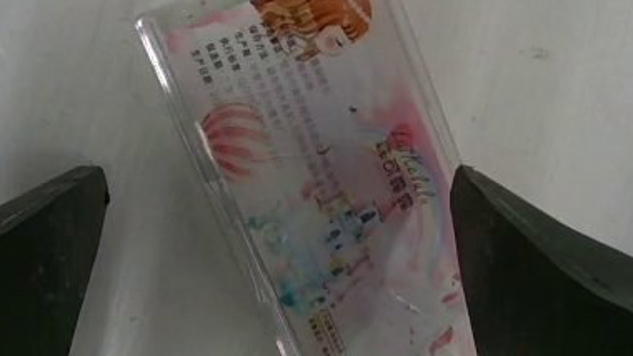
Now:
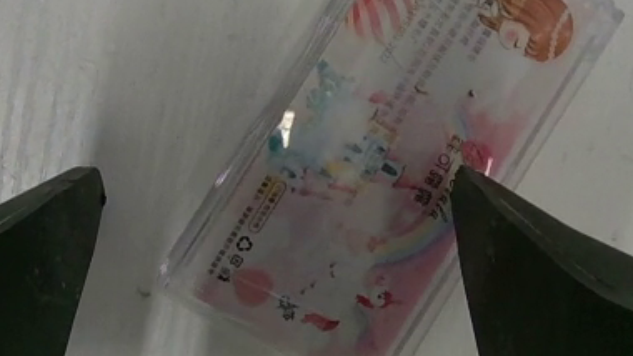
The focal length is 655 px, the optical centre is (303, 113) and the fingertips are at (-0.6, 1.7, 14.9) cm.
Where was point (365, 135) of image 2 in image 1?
[329, 219]
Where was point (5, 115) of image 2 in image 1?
out of view
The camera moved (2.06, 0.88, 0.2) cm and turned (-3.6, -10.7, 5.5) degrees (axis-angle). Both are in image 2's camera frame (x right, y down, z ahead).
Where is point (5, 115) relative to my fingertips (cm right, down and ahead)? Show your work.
Same point in image 1: out of view, so can't triangulate
Depth by eye ≈ 15.2 cm
Right of the camera = (x − centre x) × depth / focal length = (5 − 303) × 15.2 / 655 = -6.9 cm
Down from the camera = (y − centre y) × depth / focal length = (115 − 113) × 15.2 / 655 = 0.0 cm
From the fingertips = (right, down, depth) − fingertips = (-6.9, 0.0, 15.2) − (-0.6, 1.7, 14.9) = (-6.3, -1.7, 0.3) cm
If I closed now, would that point be between the fingertips? no
